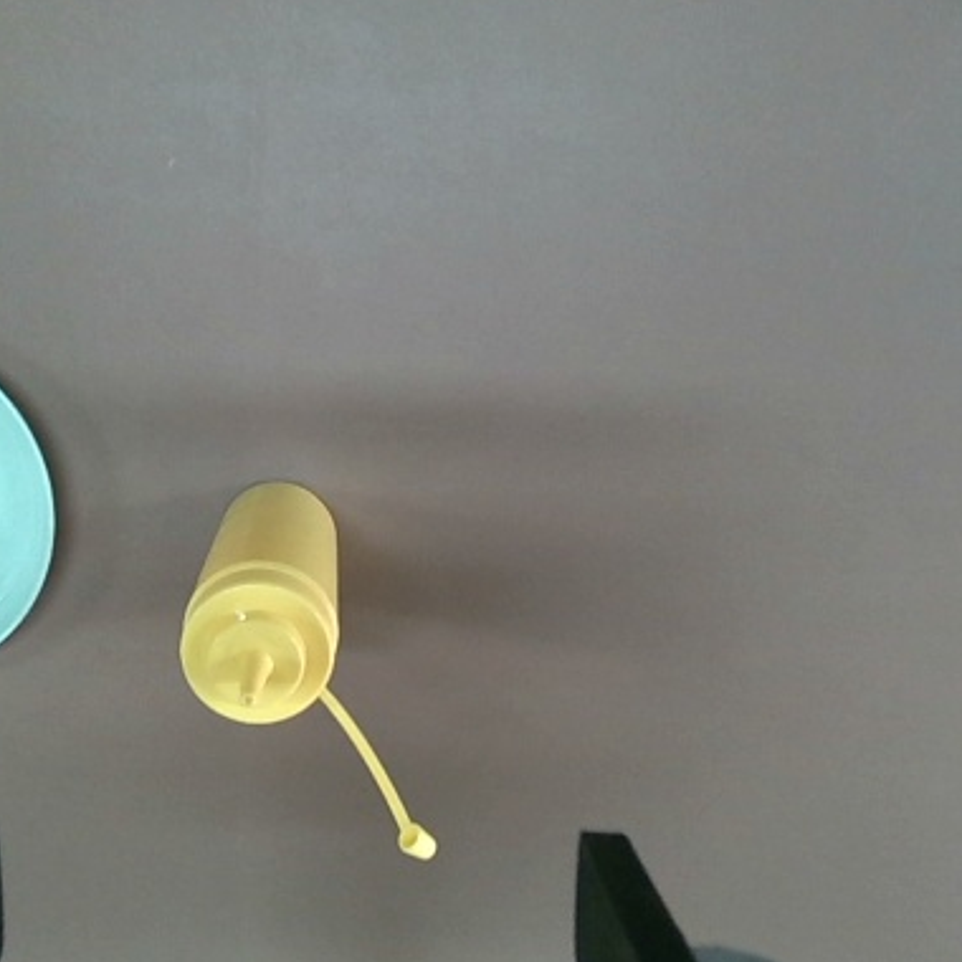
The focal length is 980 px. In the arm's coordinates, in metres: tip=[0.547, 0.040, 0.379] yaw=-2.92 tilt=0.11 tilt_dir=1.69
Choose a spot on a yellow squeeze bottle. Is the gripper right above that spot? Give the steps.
Yellow squeeze bottle: at (264, 606)
Spot straight below the gripper: (343, 447)
Error right in the image ≈ -0.028 m
Error up in the image ≈ -0.035 m
Image right, in the arm's axes = (cos(yaw), sin(yaw)) = (cos(-2.92), sin(-2.92)) = (-0.976, -0.220)
Image up, in the arm's axes = (-sin(yaw), cos(yaw)) = (0.220, -0.976)
Move = error right × image right + error up × image up = -0.028 × (-0.976, -0.220) + (-0.035) × (0.220, -0.976) = (0.020, 0.040) m
Goal = tip + move = (0.547, 0.040) + (0.020, 0.040) = (0.567, 0.080) m
Length of the move = √(0.020² + 0.040²) = 0.045 m
Lined up (within 0.02 m)? 0.045 ≥ 0.02, so no
